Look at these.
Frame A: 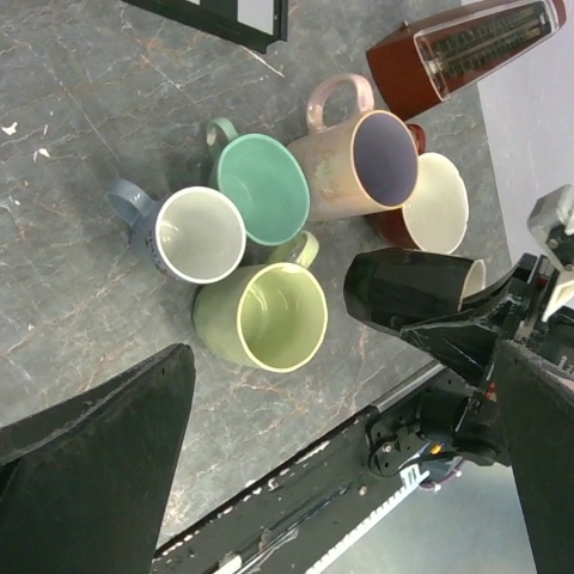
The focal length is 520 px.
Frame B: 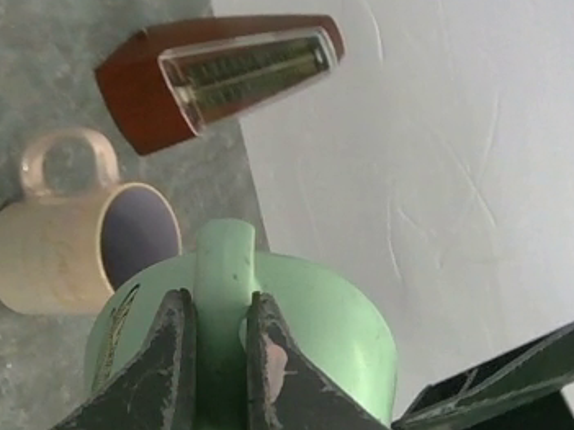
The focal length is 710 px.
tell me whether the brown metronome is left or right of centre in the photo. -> left
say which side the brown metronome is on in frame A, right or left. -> right
